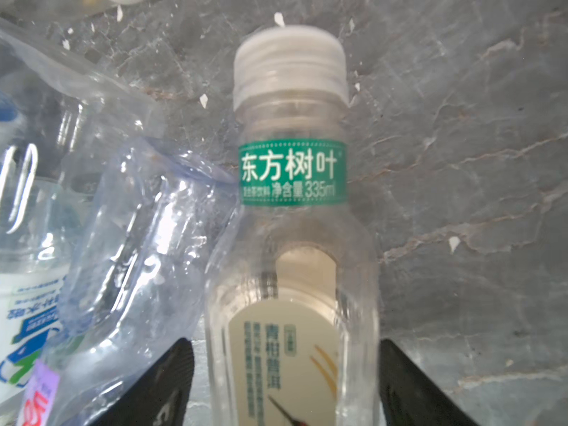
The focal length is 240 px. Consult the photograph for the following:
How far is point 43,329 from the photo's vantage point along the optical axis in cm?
10.7

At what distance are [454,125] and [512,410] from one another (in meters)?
0.135

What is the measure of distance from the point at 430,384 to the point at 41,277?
0.140 metres

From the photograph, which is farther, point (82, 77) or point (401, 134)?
point (82, 77)

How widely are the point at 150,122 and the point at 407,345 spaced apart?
174mm

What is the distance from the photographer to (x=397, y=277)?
0.118m

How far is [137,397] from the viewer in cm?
6.5

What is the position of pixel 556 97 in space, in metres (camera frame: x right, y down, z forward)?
(0.113, -0.044, 0.097)

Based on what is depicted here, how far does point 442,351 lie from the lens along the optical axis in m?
0.120

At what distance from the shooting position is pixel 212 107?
122mm

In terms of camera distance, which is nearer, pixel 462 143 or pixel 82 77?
pixel 462 143

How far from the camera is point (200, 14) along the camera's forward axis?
4.60 inches

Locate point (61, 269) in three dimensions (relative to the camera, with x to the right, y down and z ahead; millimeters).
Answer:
(-92, 22, 100)

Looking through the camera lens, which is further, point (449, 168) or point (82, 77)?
point (82, 77)

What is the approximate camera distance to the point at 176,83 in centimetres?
12.3

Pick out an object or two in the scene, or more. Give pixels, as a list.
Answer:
- crumpled clear bottle [136,240]
- green-banded bottle [291,176]
- white cap [290,66]

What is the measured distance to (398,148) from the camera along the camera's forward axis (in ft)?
0.360
